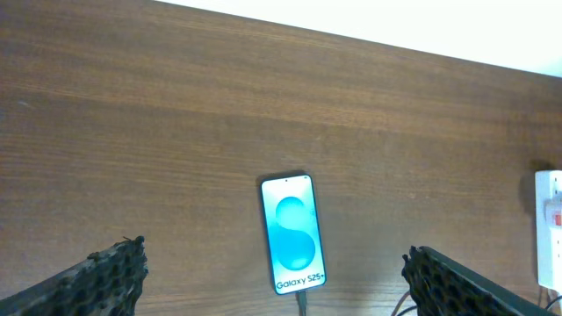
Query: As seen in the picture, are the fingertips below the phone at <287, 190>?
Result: yes
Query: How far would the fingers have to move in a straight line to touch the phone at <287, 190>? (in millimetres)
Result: 303 mm
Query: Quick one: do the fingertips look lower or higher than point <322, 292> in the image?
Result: higher
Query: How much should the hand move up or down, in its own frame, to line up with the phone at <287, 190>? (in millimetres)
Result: down 142 mm
